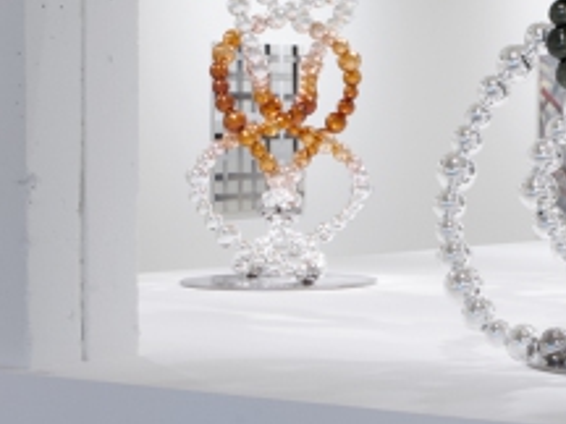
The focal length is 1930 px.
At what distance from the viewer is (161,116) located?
15.8 m

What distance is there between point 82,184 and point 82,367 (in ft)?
2.34

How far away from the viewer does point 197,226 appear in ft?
53.7

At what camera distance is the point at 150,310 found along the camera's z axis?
9.72 m

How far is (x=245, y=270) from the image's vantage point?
1155 cm

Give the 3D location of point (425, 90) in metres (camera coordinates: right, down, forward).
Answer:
(1.35, -1.16, 18.39)

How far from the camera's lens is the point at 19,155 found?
7468 mm

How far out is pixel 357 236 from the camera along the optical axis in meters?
17.7

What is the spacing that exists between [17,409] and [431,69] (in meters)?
11.6

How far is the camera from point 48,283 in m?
7.52

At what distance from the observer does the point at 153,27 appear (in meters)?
15.6

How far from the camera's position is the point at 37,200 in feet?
24.5

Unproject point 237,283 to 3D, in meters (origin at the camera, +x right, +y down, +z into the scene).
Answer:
(-0.26, 0.42, 11.37)

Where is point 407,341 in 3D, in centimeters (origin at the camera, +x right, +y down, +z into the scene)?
(53, 55, 824)
